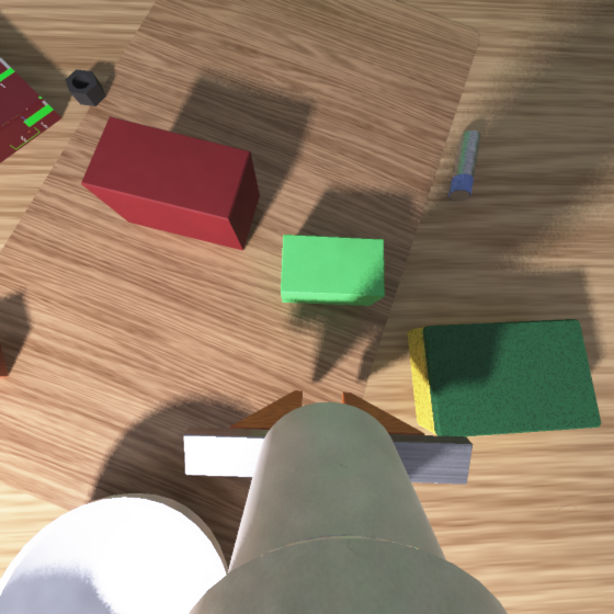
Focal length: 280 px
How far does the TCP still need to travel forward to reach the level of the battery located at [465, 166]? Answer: 6.2 cm from the fingertips.
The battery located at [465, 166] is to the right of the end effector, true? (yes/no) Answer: yes
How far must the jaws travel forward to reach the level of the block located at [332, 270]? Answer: That'd be 0.9 cm.
